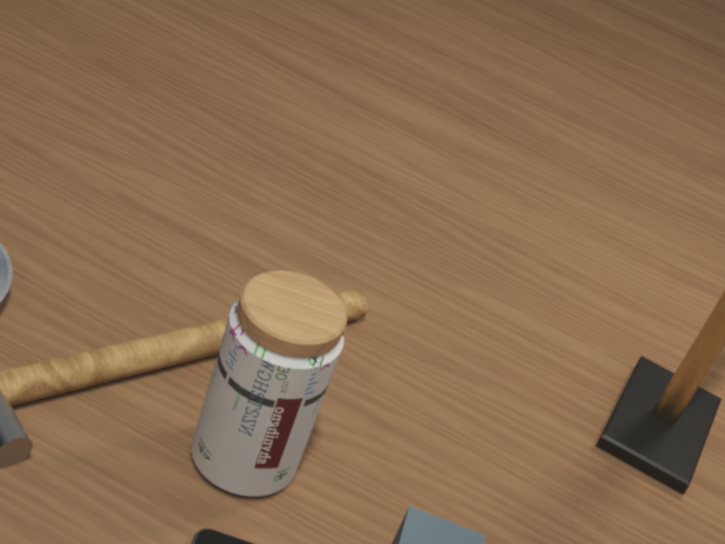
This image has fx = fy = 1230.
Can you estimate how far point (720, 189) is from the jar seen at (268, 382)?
~31.5 in
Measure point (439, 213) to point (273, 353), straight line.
~18.1 in
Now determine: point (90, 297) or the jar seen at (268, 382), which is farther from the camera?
Point (90, 297)
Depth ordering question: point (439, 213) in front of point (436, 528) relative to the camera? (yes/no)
No
